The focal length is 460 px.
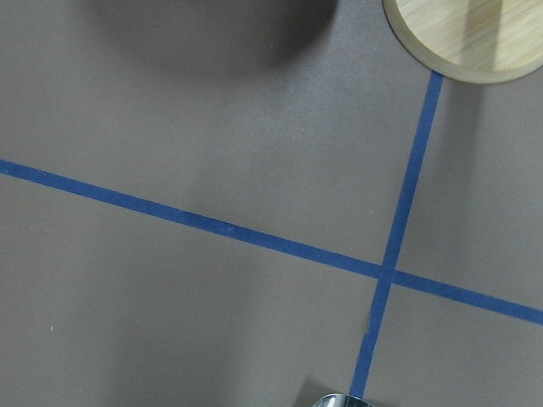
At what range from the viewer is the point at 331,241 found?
33.7 cm

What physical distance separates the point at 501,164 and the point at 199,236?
0.23m

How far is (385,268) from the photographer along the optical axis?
335mm

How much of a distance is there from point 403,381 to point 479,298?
82 mm

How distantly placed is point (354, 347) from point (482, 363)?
93 mm

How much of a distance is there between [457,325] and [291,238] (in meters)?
0.14

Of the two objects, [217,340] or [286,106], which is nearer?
[217,340]

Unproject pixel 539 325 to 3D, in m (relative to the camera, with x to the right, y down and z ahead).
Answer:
(0.194, 0.089, 0.334)

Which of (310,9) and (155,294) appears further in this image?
(310,9)

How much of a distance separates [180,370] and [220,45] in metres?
0.24

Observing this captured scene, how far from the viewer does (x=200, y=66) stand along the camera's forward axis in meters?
0.35

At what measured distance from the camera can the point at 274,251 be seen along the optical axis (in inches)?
13.15

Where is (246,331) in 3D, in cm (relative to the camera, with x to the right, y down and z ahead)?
(-1.8, 9.2, 32.6)

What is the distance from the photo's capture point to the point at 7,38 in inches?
13.68

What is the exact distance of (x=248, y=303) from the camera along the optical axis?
1.078 ft

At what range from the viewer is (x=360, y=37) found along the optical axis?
0.36 m

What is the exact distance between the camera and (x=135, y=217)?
13.12 inches

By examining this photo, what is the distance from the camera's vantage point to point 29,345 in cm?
31.8

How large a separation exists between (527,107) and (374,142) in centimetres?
12.1

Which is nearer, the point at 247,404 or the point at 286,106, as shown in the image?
the point at 247,404

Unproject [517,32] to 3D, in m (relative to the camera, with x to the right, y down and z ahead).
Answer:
(0.183, -0.128, 0.350)
